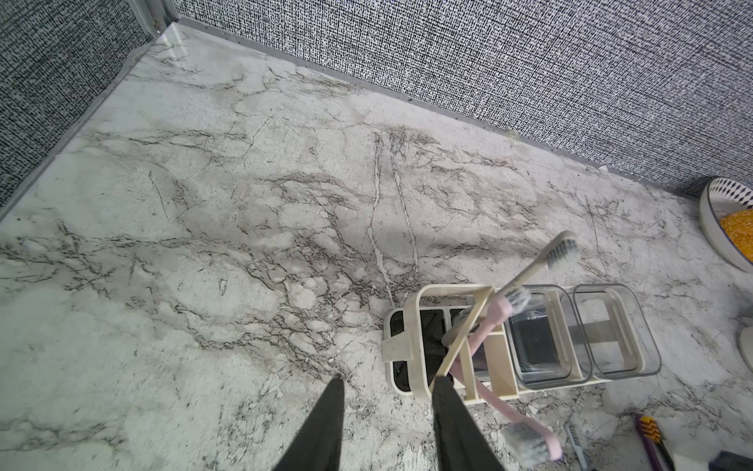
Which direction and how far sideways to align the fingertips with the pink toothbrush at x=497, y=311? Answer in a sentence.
Laterally, the pink toothbrush at x=497, y=311 lies away from the gripper tips by 0.055 m right.

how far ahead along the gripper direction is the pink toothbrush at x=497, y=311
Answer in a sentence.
In the gripper's forward direction, the gap from the tips to the pink toothbrush at x=497, y=311 measures 0.039 m.

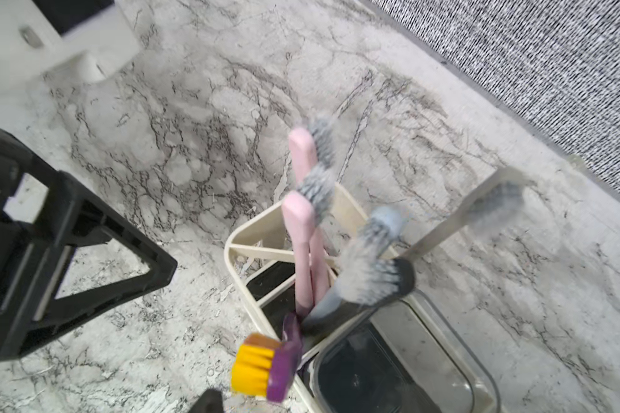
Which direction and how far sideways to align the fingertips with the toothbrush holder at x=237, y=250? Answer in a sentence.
Laterally, the toothbrush holder at x=237, y=250 lies away from the gripper tips by 0.044 m left.

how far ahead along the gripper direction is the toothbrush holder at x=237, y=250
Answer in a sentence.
In the gripper's forward direction, the gap from the tips to the toothbrush holder at x=237, y=250 measures 0.087 m.

